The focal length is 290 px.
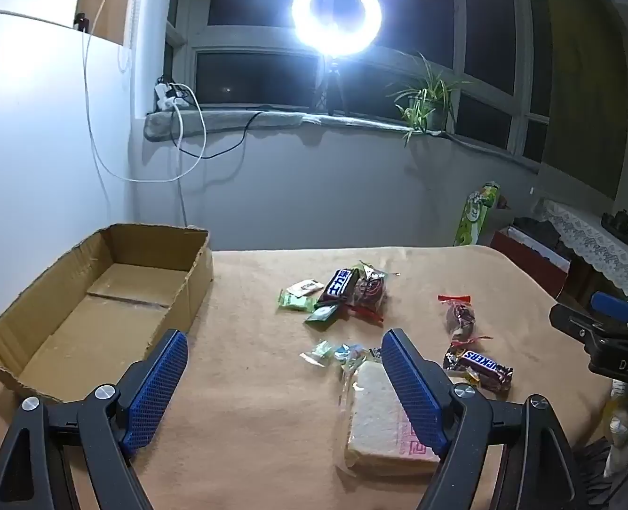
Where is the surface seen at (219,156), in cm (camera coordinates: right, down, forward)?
(-24.7, -26.3, 71.3)

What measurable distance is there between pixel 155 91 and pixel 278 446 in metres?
0.987

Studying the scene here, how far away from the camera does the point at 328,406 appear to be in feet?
0.714

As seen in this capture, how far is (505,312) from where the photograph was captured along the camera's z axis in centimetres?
35.6

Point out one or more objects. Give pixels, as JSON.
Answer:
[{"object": "clear-wrapped wafer pack", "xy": [377, 417]}, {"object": "ring light", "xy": [336, 12]}]

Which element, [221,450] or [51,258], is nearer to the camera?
[221,450]

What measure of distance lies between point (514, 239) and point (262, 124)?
2.870 feet

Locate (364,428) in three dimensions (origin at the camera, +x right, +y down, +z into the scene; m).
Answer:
(0.037, 0.116, 0.167)

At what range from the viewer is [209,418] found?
19.0cm

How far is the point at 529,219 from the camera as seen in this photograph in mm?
1018

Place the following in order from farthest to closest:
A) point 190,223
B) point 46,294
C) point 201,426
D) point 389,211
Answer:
1. point 389,211
2. point 190,223
3. point 46,294
4. point 201,426

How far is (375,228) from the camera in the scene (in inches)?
36.60

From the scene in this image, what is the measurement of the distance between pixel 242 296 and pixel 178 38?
4.242 feet

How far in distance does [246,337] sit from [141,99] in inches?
29.47

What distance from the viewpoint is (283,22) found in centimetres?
111.8

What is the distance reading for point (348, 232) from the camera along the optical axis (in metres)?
0.911

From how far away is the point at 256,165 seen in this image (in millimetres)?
749

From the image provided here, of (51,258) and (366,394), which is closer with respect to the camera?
(366,394)
